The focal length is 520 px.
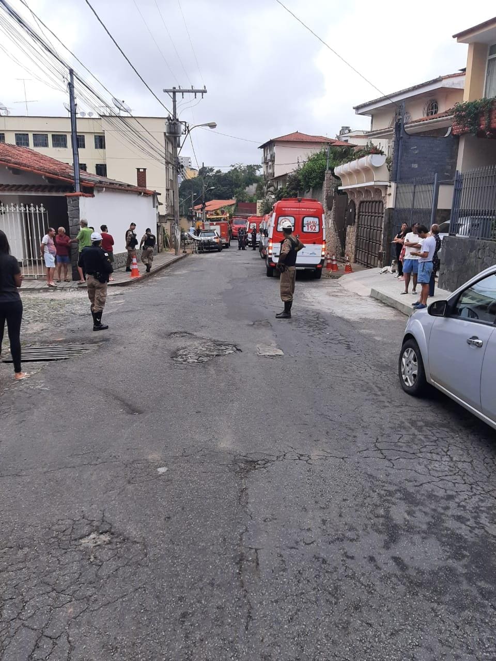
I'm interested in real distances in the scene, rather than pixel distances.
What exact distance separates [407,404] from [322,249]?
12.0m

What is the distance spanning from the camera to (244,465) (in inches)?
162

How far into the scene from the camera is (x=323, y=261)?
57.3ft

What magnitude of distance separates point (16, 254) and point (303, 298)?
10.8 metres

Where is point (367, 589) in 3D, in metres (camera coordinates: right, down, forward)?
(0.64, 1.38, 2.74)

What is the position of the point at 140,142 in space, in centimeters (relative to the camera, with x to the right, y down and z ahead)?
(-1011, -1767, 4847)

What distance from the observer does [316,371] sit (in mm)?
6797

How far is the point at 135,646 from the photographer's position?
2377 millimetres

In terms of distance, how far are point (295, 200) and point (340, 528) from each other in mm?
15017

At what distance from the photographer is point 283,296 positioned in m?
10.2

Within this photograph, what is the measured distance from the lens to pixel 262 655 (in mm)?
2332

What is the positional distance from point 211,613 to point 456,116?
1847 centimetres

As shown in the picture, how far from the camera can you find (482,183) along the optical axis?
1150 centimetres

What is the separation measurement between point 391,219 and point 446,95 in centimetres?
915

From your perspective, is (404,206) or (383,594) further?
(404,206)

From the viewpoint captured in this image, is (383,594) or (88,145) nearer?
(383,594)

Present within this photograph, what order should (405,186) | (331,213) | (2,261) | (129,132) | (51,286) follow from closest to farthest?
(2,261) < (51,286) < (405,186) < (331,213) < (129,132)

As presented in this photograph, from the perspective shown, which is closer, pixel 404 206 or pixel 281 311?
pixel 281 311

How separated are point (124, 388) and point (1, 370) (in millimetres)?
2104

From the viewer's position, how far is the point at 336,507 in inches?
138

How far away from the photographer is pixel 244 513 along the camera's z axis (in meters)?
3.43

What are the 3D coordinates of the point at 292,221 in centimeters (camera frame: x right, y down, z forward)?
(143, -354, 1675)

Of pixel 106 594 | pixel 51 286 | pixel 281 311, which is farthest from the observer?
pixel 51 286
